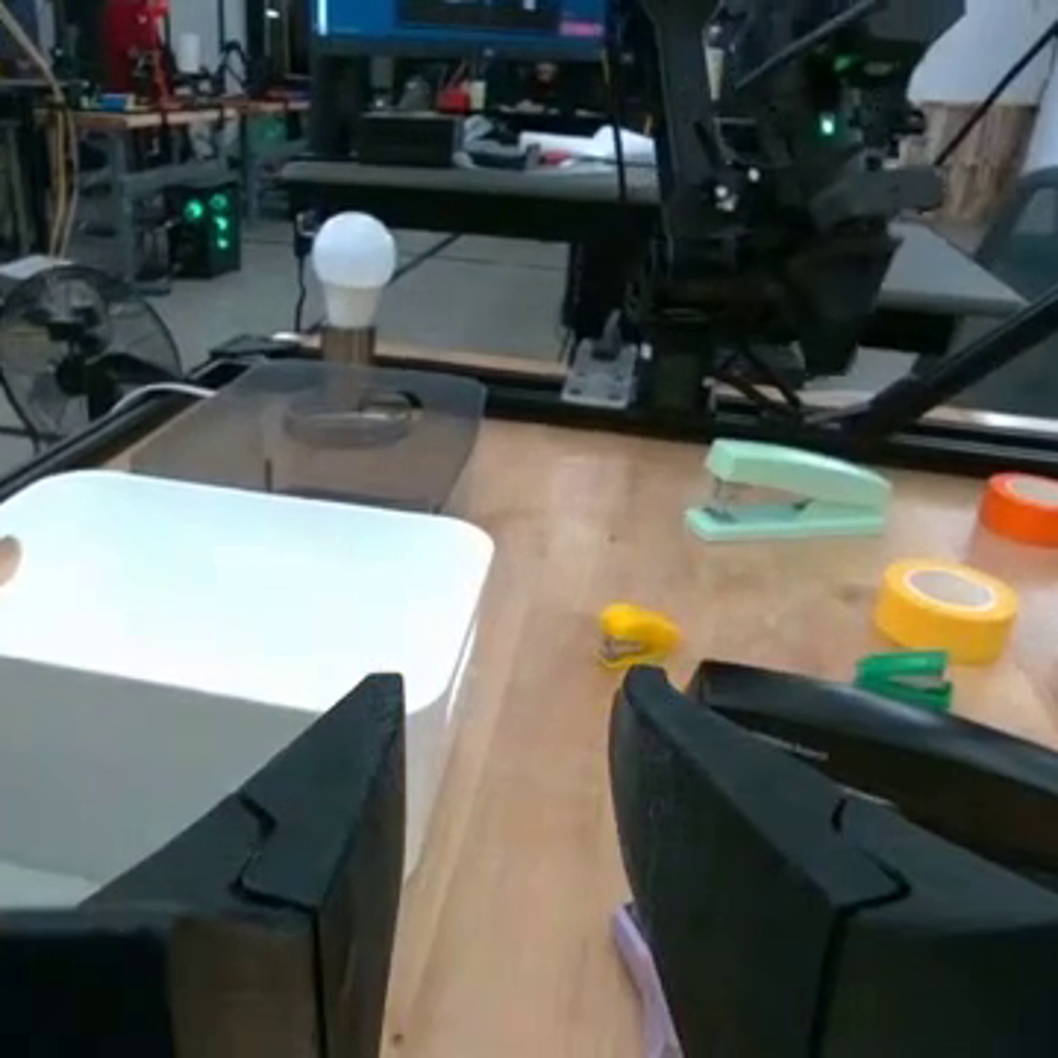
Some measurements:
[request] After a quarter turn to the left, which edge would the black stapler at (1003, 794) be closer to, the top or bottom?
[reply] Top.
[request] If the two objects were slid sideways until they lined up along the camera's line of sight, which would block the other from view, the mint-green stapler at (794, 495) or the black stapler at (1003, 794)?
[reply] The black stapler.
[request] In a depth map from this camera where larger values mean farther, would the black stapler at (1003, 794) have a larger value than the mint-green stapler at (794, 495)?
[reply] No.
